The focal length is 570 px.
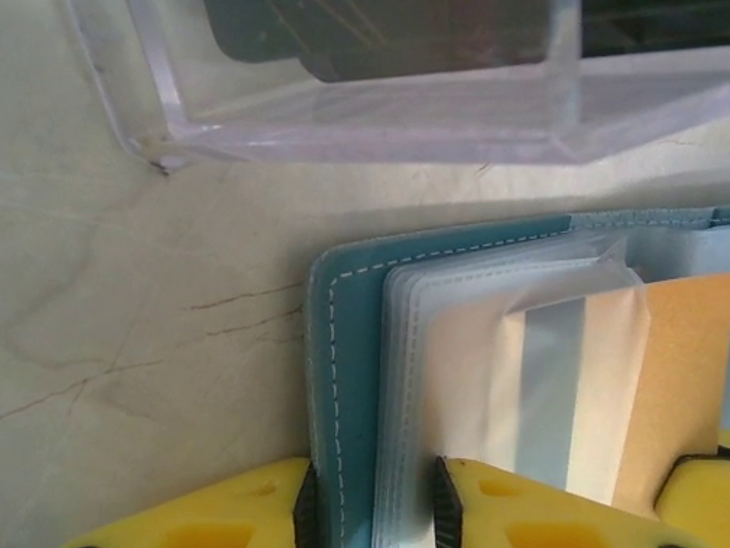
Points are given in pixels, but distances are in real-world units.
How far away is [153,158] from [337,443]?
1.86 inches

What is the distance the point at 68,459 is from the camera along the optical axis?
0.071 metres

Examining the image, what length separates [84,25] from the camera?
0.058 m

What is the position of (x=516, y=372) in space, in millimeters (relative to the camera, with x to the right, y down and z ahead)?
(26, 17, 96)

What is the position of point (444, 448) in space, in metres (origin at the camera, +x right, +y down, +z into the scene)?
(0.013, 0.028, 0.092)

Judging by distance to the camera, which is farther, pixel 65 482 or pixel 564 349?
pixel 564 349

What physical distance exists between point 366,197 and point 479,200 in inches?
0.92

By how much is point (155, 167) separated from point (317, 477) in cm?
5.0

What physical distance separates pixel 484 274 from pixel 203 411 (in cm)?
4.6

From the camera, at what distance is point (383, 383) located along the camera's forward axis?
0.084 meters

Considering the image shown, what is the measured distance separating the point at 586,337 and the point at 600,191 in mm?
33

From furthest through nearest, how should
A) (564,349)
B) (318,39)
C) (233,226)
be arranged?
(564,349)
(233,226)
(318,39)

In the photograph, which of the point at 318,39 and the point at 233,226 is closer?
the point at 318,39

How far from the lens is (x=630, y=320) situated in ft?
0.335

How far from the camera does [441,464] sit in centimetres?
8.6

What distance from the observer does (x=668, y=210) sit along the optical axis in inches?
4.82

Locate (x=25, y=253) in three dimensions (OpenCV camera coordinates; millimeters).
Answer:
(-37, -2, 61)

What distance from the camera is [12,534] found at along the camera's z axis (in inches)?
2.73

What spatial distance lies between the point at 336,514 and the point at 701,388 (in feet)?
0.250

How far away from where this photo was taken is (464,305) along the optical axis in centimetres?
8.6

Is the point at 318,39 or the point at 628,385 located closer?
the point at 318,39

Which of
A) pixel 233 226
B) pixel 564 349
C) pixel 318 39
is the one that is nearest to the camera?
pixel 318 39

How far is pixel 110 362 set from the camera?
0.070 metres
